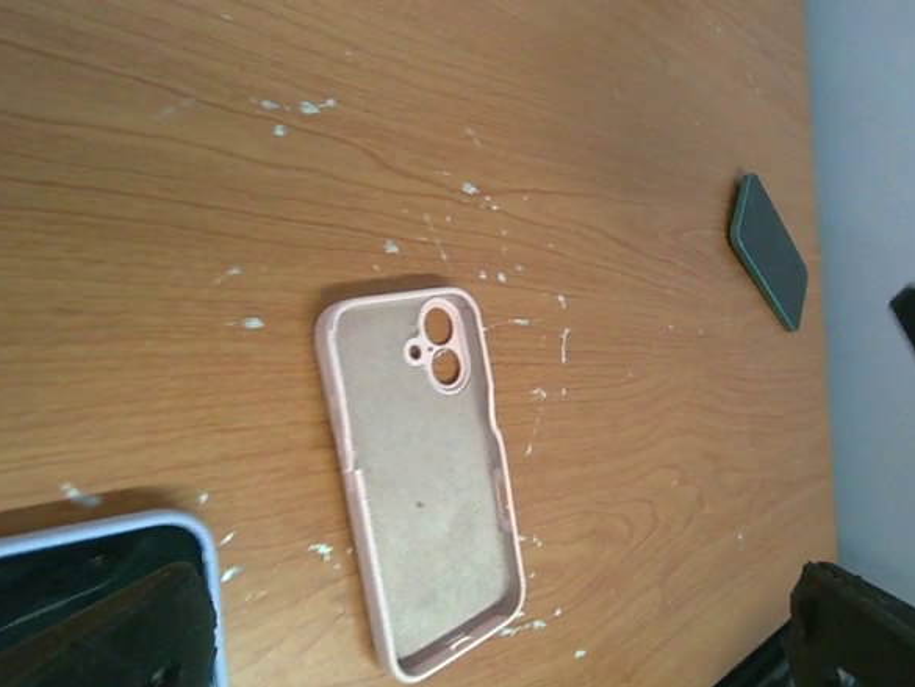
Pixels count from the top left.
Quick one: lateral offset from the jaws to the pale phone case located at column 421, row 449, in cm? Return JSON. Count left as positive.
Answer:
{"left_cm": 3.2}
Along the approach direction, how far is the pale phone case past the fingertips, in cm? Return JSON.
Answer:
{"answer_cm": 14.5}
